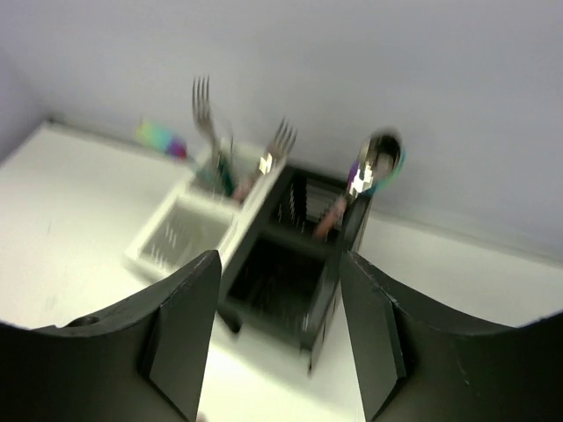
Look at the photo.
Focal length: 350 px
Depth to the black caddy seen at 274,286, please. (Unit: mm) It's roughly 435 millimeters from the lens.
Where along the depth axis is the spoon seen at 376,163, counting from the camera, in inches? Looks like 13.5 inches.
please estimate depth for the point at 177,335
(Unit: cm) It's 9.1 centimeters away.
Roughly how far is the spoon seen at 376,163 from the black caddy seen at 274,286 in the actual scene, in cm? Estimated: 19.8 centimeters.
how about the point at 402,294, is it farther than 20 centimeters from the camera No
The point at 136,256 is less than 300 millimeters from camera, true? No
